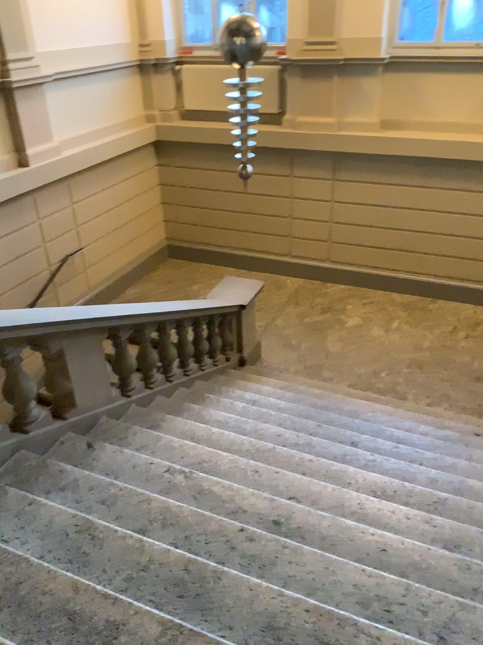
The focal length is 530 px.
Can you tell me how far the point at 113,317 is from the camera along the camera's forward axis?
3.50 metres

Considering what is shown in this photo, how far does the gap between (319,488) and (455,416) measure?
2.34m

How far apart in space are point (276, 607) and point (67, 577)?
0.78 m

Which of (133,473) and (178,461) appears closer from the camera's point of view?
(133,473)

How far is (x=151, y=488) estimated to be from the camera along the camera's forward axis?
9.18 ft

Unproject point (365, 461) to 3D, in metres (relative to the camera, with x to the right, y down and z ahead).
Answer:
(0.84, 0.98, 3.61)

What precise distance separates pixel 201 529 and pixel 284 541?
39 centimetres

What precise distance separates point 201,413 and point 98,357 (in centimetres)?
97

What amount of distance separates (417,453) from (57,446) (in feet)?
8.14

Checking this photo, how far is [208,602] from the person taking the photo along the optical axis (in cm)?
202

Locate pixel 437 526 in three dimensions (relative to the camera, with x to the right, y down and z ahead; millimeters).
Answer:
(1042, 1113, 2814)

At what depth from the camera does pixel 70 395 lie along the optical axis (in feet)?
11.2

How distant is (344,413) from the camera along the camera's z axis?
15.2 feet

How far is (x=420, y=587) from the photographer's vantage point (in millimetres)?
2260

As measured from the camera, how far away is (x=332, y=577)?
2256 mm

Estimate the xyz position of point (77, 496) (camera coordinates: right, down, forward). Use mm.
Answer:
(-802, 891, 2629)

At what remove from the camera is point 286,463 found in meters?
3.38

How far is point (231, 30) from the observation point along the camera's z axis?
457 cm

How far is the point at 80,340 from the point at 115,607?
185 cm
